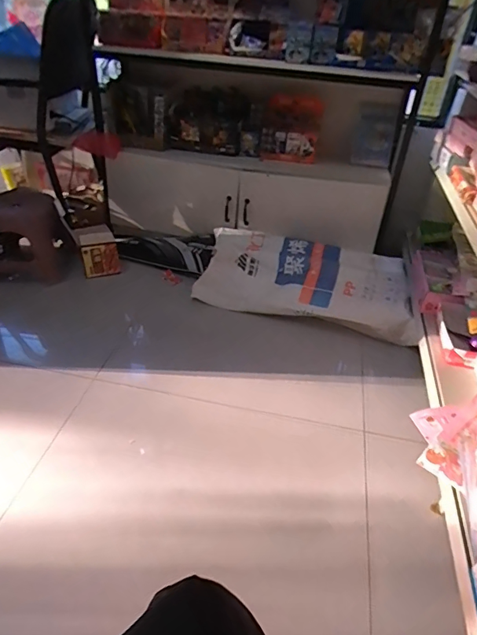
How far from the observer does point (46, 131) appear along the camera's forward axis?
1.636 meters

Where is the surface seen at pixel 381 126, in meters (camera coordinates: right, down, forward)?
(0.520, -0.695, 1.607)

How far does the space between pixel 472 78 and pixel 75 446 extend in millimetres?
1543

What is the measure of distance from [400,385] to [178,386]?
64.4cm

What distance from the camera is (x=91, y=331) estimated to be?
5.392 feet

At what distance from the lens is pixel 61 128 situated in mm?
1658

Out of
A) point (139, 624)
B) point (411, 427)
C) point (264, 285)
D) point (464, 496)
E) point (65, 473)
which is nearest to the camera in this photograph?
point (139, 624)

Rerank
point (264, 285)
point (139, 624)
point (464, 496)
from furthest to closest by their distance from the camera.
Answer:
point (264, 285) → point (464, 496) → point (139, 624)

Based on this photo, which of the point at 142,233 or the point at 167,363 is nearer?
the point at 167,363

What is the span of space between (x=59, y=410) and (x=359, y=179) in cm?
132.6

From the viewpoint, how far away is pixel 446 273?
1455 mm

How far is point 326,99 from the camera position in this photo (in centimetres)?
165.4

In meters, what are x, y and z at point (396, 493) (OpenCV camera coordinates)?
(0.374, 0.415, 1.042)

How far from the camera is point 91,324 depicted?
5.416 feet

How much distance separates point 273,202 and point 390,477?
42.83 inches

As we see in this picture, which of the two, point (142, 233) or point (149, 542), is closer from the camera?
point (149, 542)

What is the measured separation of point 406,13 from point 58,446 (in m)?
1.760

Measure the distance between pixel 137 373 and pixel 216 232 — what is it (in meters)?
0.704

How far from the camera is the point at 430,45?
4.489 ft

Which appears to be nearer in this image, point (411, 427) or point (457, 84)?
point (411, 427)

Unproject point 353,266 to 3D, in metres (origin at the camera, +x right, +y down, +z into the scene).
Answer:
(0.401, -0.179, 1.539)

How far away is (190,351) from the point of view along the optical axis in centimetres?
169.6

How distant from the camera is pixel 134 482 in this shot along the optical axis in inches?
40.88
